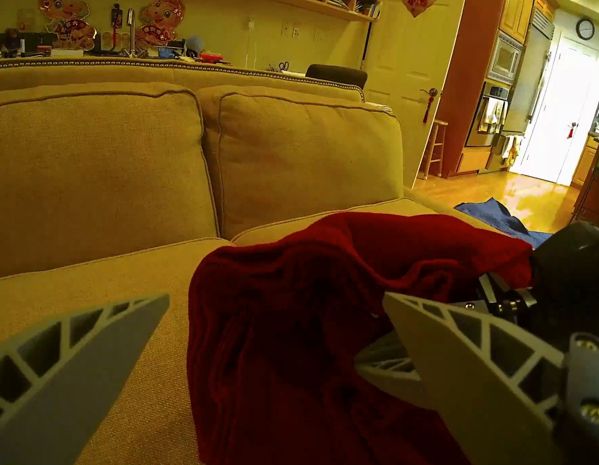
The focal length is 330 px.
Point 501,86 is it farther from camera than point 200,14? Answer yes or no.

Yes.

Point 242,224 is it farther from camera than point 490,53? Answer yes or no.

No.

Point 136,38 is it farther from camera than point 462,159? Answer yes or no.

No.

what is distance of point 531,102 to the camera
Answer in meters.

4.12 meters.

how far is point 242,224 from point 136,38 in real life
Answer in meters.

1.75 meters.

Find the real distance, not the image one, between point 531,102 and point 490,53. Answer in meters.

1.72 meters.

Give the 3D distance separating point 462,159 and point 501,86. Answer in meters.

0.94 meters.

